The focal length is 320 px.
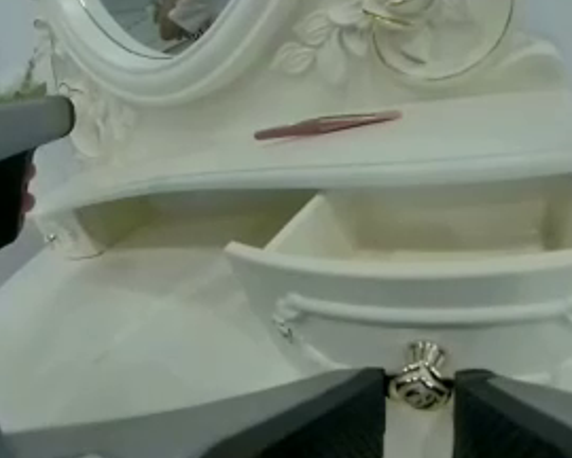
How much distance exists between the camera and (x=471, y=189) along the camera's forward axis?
13.9 centimetres

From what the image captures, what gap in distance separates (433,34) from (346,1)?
0.253 feet

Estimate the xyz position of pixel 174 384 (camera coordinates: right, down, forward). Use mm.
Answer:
(-79, 102, 217)

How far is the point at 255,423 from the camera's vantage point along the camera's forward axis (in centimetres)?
7.7

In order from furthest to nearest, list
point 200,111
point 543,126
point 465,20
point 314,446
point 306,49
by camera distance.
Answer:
point 200,111
point 306,49
point 465,20
point 543,126
point 314,446

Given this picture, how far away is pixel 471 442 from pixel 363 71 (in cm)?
26.4

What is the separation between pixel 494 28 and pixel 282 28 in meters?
0.179

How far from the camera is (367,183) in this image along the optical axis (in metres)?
0.151

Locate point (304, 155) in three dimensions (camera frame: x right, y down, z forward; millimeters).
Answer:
(9, -43, 193)

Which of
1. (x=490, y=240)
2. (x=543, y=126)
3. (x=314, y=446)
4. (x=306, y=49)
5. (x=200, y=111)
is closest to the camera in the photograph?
(x=314, y=446)

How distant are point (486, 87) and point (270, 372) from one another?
0.253 metres

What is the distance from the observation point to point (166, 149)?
1.409ft

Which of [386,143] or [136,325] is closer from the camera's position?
[386,143]

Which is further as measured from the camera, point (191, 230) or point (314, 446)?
point (191, 230)

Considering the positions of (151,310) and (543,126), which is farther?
(151,310)

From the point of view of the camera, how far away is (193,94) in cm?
34.5

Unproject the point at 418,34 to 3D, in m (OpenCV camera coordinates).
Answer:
(0.090, -0.149, 0.204)

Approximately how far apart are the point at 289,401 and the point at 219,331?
6.43 inches

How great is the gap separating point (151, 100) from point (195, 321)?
262mm

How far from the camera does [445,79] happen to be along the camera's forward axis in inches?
8.29

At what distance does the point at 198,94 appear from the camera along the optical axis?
345 millimetres

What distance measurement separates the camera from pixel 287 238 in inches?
6.08

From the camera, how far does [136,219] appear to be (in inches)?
18.92
